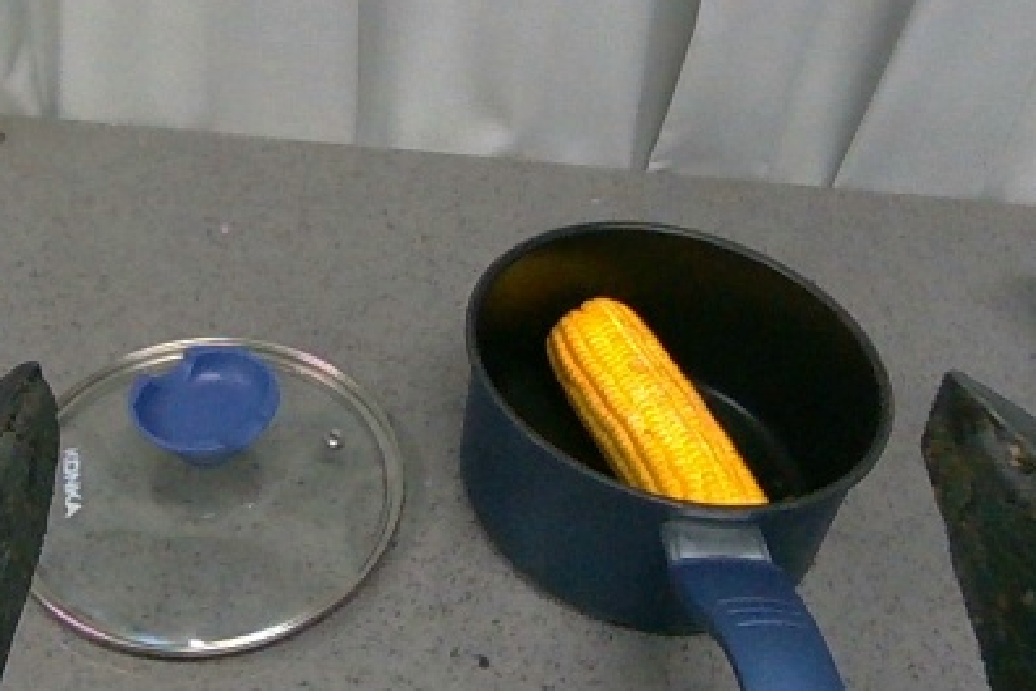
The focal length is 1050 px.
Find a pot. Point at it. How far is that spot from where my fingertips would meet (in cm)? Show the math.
Where the fingertips would meet: at (491, 402), depth: about 10.2 cm
Pot: at (780, 359), depth: about 47.6 cm
Ahead = object depth - fingertip depth = 47.6 - 10.2 = 37.4 cm
Right of the fingertips: about 17.0 cm
Down from the fingertips: about 4.9 cm
Distance = sqrt(ahead^2 + right^2 + down^2) = sqrt(37.4^2 + 17.0^2 + 4.9^2) = 41.4 cm
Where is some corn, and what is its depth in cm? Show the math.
Position in the image: (663, 443)
Edge pixels: (602, 451), (695, 388)
Span in pixels = sqrt((695 - 602)^2 + (451 - 388)^2) = 112 px
Real span: about 4.7 cm
Distance = focal length * real span / span in pixels = 1050 * 4.7 / 112 = 44.1 cm
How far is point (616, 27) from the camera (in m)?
0.65
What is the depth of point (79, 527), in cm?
43.6
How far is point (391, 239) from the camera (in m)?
0.63
